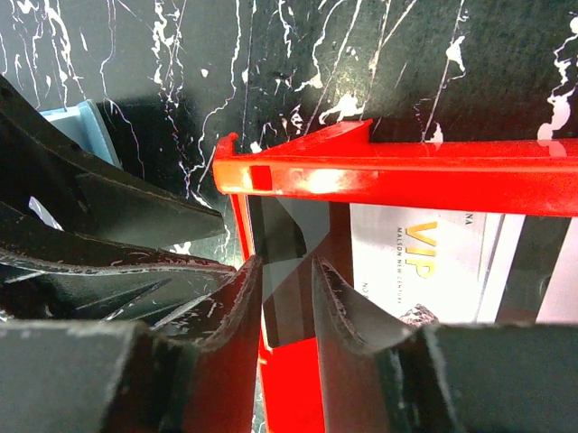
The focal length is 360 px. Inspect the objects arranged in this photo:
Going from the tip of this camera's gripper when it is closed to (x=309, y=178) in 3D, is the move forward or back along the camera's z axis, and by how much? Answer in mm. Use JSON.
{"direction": "back", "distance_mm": 51}

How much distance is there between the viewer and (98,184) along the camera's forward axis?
16.0 centimetres

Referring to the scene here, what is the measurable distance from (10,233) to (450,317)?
0.169 meters

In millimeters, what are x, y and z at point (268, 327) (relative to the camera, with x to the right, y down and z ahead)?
(-11, 48, 160)

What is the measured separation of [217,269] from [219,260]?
0.235 feet

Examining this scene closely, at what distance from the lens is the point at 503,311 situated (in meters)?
0.145

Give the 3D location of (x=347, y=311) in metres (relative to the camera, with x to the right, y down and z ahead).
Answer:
(0.014, 0.023, 0.088)

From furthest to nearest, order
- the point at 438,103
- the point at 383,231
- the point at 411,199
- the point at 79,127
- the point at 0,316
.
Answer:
1. the point at 79,127
2. the point at 383,231
3. the point at 438,103
4. the point at 0,316
5. the point at 411,199

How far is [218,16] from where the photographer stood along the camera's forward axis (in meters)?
0.172

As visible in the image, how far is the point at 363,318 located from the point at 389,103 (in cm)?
9.9

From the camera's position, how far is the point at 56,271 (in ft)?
0.386

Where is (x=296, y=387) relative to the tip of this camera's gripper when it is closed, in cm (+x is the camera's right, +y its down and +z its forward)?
(0.4, 5.9, 1.6)

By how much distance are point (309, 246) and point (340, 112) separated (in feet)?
0.204

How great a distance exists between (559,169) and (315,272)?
0.080 m

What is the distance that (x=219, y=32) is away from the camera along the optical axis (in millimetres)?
175

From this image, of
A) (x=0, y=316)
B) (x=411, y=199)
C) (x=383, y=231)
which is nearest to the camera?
(x=411, y=199)

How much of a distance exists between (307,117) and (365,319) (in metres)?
0.113

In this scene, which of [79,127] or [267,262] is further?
[79,127]

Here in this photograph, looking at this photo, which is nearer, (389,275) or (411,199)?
(411,199)

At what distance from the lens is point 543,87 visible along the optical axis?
0.120m

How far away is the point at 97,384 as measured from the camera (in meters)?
0.031

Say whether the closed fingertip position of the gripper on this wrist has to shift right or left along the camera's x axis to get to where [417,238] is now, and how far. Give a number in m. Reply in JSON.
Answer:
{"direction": "right", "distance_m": 0.056}

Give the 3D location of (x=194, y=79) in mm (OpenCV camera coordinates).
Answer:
(-54, -77, 193)

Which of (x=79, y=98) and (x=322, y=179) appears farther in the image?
(x=79, y=98)

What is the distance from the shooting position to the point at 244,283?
0.111 meters

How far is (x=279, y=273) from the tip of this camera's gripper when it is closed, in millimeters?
7

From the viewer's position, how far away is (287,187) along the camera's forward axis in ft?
0.339
